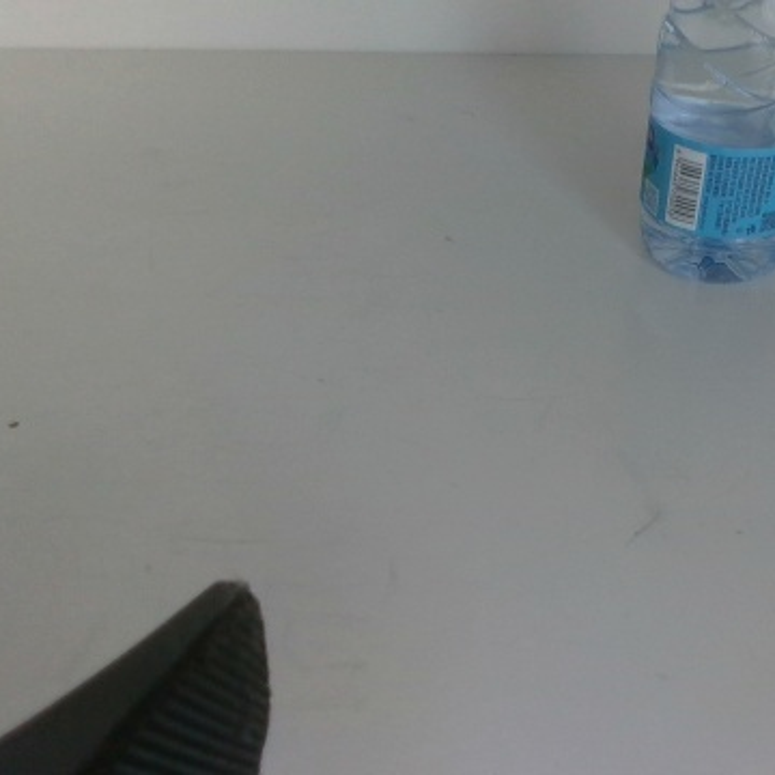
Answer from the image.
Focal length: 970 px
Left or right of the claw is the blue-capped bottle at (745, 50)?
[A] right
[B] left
[A] right
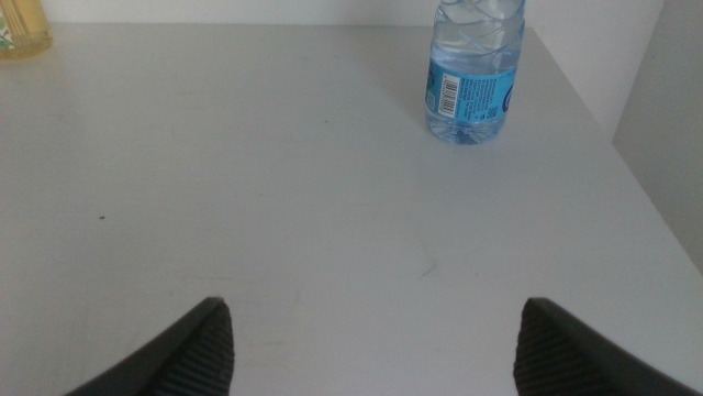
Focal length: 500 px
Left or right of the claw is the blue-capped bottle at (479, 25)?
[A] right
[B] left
[A] right
